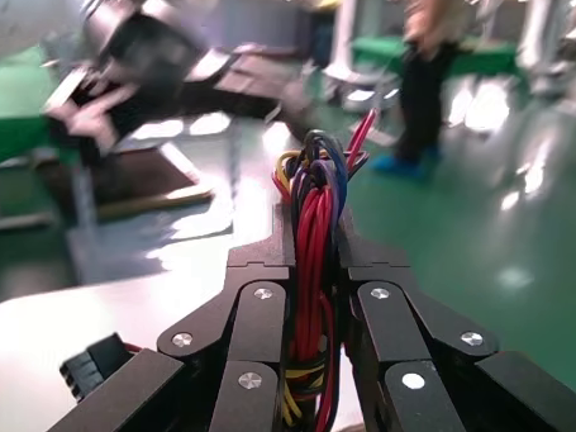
The point at (x=360, y=212) appears at a camera distance of 2.7 m.
The point at (x=528, y=256) appears at a camera distance of 2.4 m.
The point at (x=462, y=193) appears at a camera distance of 2.9 m.
The point at (x=362, y=15) appears at a camera distance of 4.2 m.
The point at (x=8, y=336) appears at a camera distance of 0.9 m.
The point at (x=267, y=25) appears at a camera distance of 4.8 m.
distance from the point at (x=179, y=213) to the point at (x=362, y=15) is roughly 2.9 m
